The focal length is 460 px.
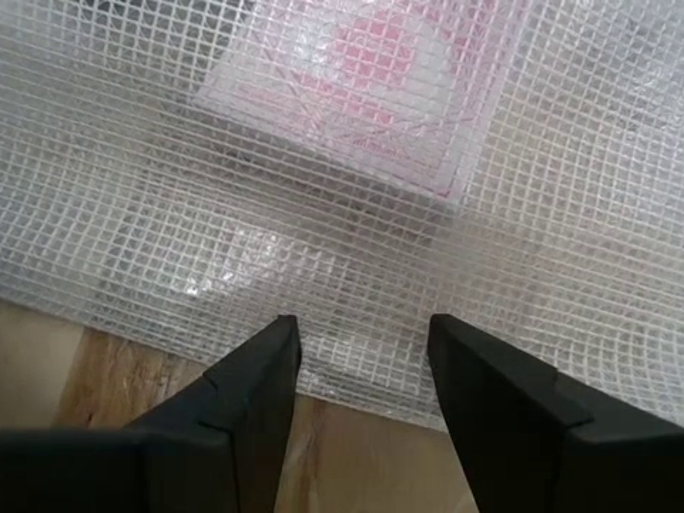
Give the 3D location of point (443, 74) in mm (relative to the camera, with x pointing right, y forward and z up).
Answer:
(28, 127, 49)

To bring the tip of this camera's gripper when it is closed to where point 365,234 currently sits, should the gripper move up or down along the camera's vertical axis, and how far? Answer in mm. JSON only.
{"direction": "up", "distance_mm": 26}

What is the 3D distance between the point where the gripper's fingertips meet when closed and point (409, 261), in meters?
0.022

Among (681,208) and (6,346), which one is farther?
(681,208)

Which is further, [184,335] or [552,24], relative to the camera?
[552,24]

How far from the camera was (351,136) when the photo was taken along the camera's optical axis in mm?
120

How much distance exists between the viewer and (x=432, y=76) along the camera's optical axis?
12.6 centimetres

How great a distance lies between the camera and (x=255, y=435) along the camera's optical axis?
2.55 inches

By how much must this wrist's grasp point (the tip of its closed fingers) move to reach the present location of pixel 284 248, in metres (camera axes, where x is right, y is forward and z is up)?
(-0.021, 0.002, 0.022)

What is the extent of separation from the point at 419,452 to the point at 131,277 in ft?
0.253

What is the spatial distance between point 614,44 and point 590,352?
0.089 meters

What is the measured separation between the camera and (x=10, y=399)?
98 millimetres

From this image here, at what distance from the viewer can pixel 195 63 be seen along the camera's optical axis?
0.122 meters

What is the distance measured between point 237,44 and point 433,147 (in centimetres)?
6.0

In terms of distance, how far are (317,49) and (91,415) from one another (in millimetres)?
107

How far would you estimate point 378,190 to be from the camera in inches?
4.63

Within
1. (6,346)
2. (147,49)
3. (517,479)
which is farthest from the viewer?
(147,49)

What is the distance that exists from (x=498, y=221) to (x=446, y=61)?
0.047m

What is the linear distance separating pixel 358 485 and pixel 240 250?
59 millimetres

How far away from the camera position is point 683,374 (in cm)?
11.0

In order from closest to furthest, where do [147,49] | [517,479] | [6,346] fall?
[517,479] → [6,346] → [147,49]

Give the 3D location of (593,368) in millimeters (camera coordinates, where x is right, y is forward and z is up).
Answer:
(59, 109, -26)

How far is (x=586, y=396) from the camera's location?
2.65 inches

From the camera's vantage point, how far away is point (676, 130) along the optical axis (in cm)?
12.9

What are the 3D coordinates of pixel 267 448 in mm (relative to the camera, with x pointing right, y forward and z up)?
(-12, 72, -30)

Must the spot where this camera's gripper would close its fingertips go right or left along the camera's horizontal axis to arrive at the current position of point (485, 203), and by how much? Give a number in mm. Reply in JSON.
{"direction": "right", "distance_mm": 30}
